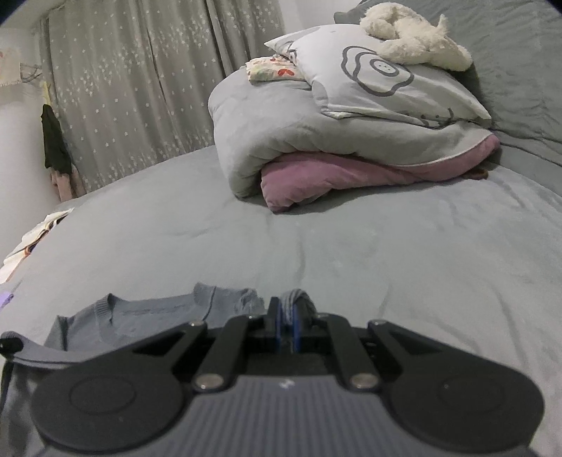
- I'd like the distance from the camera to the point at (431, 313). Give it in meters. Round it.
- 0.21 meters
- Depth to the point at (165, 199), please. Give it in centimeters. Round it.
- 69 centimeters
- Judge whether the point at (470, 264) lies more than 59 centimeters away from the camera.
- No
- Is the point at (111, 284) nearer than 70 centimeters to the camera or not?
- Yes
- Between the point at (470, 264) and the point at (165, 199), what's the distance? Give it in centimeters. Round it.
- 72 centimeters
